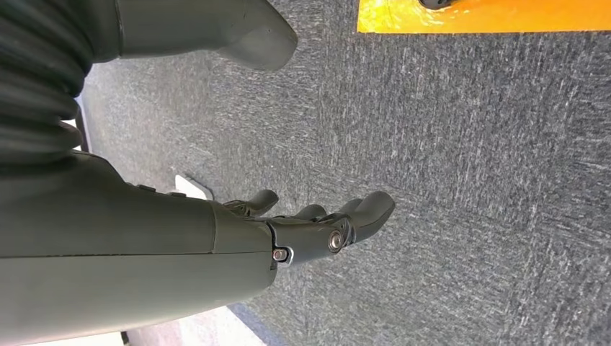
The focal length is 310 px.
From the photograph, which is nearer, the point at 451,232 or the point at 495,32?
the point at 495,32

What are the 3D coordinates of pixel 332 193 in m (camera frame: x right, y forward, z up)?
(0.067, 0.746, -0.039)

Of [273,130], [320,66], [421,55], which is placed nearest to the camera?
[421,55]

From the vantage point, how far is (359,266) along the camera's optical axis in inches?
28.95

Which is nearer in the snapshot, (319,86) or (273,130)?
(319,86)

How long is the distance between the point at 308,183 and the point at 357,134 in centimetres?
20.0

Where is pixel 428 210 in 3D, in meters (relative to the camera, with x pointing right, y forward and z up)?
(0.235, 0.587, -0.064)

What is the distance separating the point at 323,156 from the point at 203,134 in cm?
56.7

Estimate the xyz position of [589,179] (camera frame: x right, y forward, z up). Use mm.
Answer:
(386, 416, -4)

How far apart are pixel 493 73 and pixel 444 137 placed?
0.396 ft

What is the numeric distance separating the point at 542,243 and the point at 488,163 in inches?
5.62

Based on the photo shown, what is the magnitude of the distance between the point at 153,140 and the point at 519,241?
4.824 feet

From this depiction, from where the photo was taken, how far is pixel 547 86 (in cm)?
42.3

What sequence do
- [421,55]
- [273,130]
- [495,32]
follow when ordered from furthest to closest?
[273,130], [421,55], [495,32]

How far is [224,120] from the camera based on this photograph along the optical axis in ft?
3.293

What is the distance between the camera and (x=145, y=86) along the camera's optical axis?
139.4 centimetres

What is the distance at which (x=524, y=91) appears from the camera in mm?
443

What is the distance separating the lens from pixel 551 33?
1.340ft

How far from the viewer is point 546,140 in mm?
438

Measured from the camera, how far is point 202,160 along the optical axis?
3.833 feet

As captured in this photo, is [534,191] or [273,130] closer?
[534,191]

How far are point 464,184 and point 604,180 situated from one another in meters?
0.175

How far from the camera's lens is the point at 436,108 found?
533 mm
